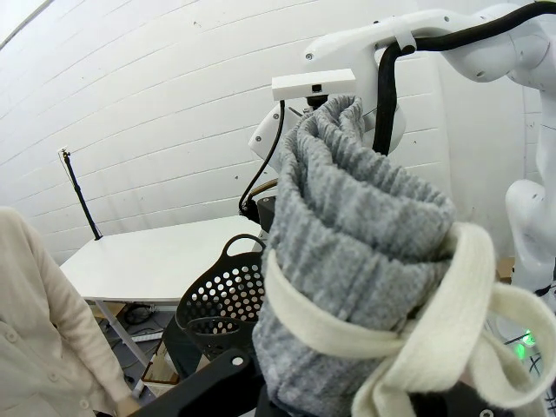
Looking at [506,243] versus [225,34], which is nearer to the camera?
[225,34]

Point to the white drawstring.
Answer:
(452,304)

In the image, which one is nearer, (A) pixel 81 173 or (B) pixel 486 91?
(B) pixel 486 91

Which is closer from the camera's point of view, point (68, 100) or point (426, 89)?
point (426, 89)

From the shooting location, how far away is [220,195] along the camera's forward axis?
5.923 ft

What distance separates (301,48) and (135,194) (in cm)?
133.4

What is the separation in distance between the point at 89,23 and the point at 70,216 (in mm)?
1394

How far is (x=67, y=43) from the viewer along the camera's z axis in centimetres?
147.9

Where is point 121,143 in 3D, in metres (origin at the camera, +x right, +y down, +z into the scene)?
(-0.961, -0.426, 1.750)

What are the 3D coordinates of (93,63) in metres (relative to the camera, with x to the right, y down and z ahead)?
(-1.122, -0.912, 1.542)

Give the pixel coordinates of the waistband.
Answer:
(356,235)

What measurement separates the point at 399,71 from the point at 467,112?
43.6 cm

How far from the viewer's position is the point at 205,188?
1.804 meters

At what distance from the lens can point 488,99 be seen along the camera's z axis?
134.1cm

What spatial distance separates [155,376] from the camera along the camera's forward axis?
1632 mm

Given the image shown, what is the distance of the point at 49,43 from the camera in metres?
1.478

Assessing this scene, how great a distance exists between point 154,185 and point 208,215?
0.390 metres

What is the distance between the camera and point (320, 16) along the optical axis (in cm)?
136.0

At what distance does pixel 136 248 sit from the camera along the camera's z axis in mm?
1360
